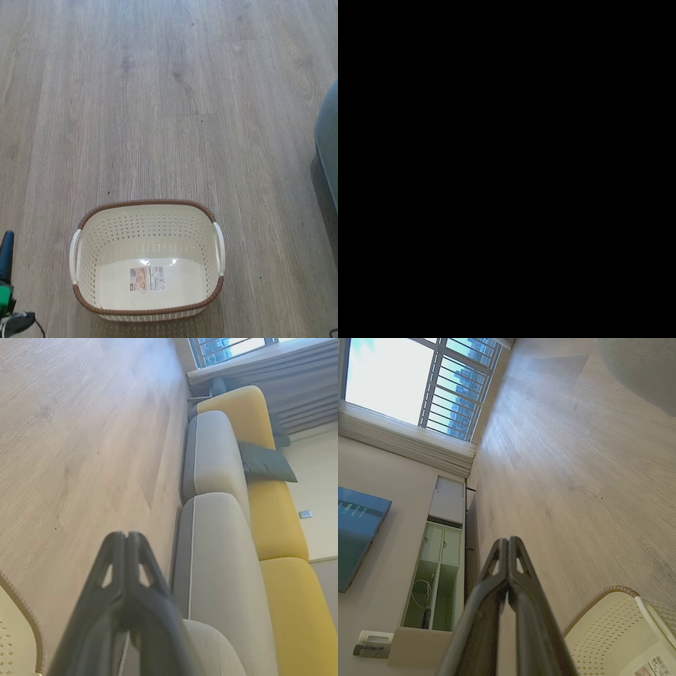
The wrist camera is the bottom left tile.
The surface at column 192, row 446 is at a depth of 2.59 m.
Measured in 3D, the distance from the grey seat at column 215, row 568 to the surface at column 114, row 422 is 0.76 m.
The range from the camera to the grey seat at column 215, row 568 is 1.54 m.
Comparing the surface at column 67, row 414 with the surface at column 273, row 584, the object at greater depth is the surface at column 273, row 584.
Looking through the camera, the surface at column 276, row 375 is about 3.78 m away.
The distance from the camera to the surface at column 297, row 451 is 3.85 m.
The distance from the surface at column 276, row 375 to the surface at column 235, row 464 is 1.90 m.
Relative to the camera, the surface at column 114, row 422 sits at a depth of 1.42 m.
